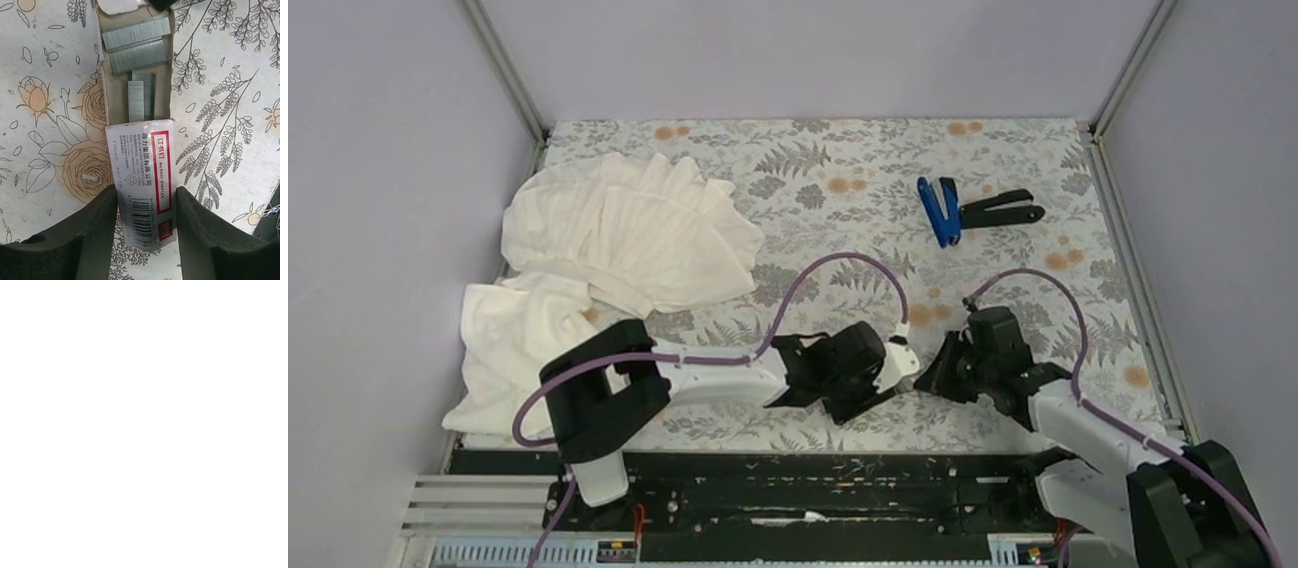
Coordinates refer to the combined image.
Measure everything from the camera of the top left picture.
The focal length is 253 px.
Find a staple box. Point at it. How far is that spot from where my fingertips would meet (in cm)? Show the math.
Where the fingertips would meet: at (145, 190), depth ≈ 14.9 cm
Staple box: at (149, 182), depth ≈ 12.7 cm
Forward = object depth - fingertip depth = 12.7 - 14.9 = -2.2 cm
Right of the fingertips ≈ 0.3 cm
Down from the fingertips ≈ -0.7 cm
Total distance = sqrt(forward^2 + right^2 + down^2) = sqrt((-2.2)^2 + 0.3^2 + (-0.7)^2) = 2.3 cm
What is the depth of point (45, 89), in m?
0.14
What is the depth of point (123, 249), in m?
0.17
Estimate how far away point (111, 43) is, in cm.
12.3
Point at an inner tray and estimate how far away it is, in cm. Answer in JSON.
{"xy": [118, 97], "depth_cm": 13.1}
